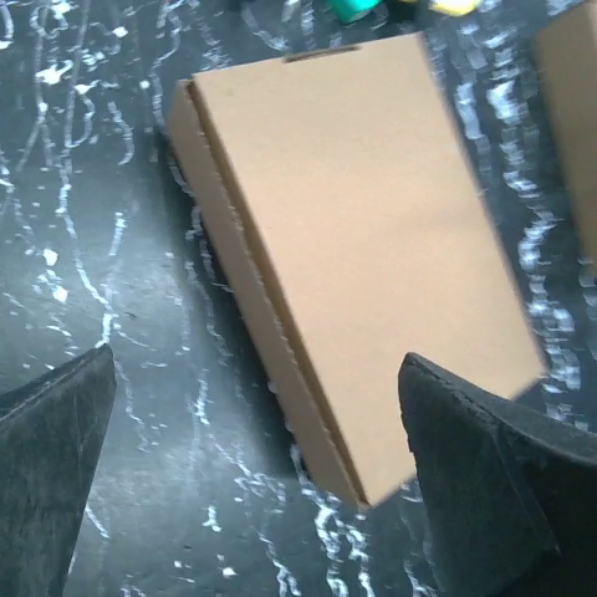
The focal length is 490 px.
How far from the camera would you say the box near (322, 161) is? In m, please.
0.287 m

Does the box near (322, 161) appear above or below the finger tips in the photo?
Above

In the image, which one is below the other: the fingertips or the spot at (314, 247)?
The fingertips

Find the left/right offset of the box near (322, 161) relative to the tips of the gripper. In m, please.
Right by 0.038 m

